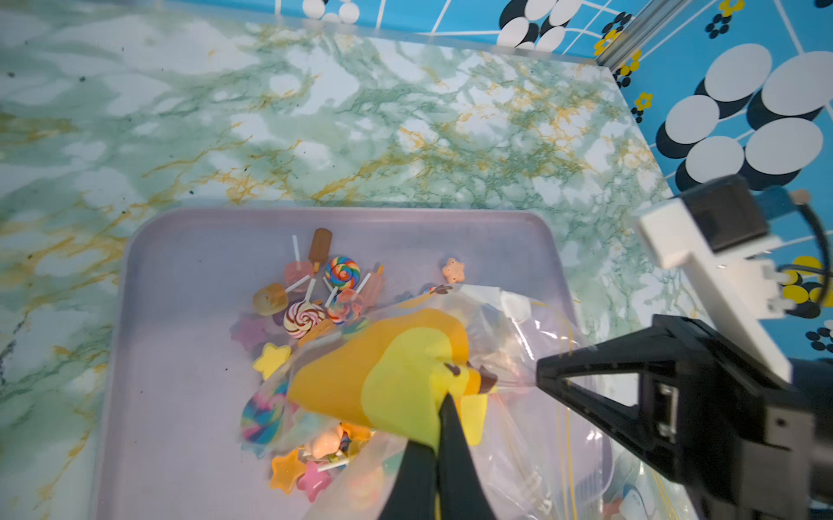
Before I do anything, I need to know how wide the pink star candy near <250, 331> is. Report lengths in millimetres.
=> 23 mm
